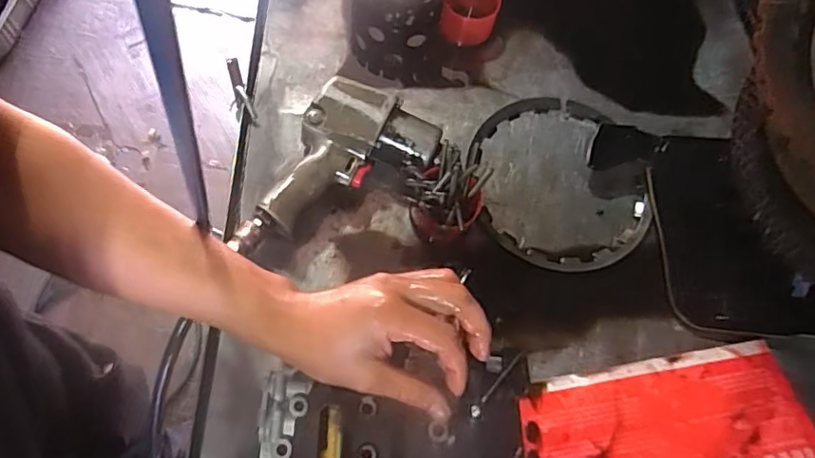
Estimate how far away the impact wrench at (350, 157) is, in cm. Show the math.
Edges: (361, 84), (260, 261)
Physical size across the line of sight ≈ 19.9 cm
Size in pixels = √((361 − 260)² + (261 − 84)²) = 204 px
Focal length ≈ 580 px
Depth = focal length × physical size ÷ size in pixels = 580 × 19.9 ÷ 204 = 56.6 cm
